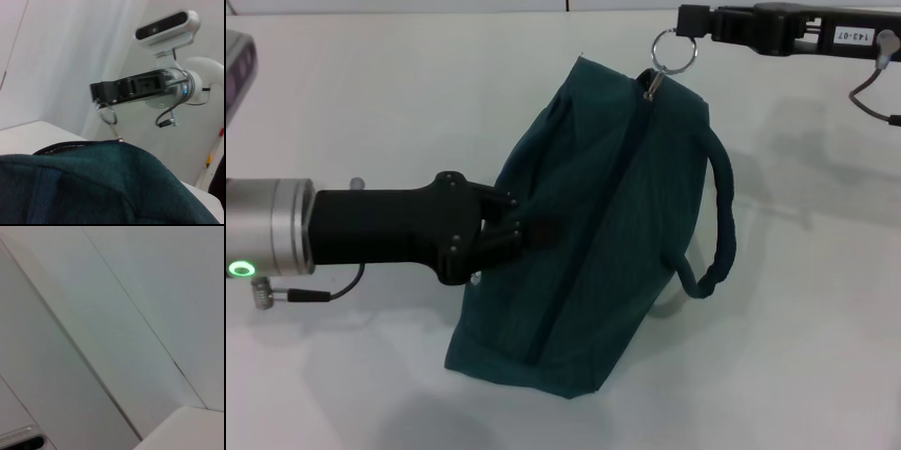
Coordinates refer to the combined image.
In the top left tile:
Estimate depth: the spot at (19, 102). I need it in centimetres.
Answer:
71.4 cm
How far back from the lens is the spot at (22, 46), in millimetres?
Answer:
628 mm
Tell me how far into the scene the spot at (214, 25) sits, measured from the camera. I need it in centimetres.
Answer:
158.2 cm
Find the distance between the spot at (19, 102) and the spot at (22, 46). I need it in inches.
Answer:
6.0 in
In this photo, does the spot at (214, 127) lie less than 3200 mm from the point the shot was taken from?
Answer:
Yep
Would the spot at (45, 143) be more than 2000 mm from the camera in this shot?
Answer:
Nope
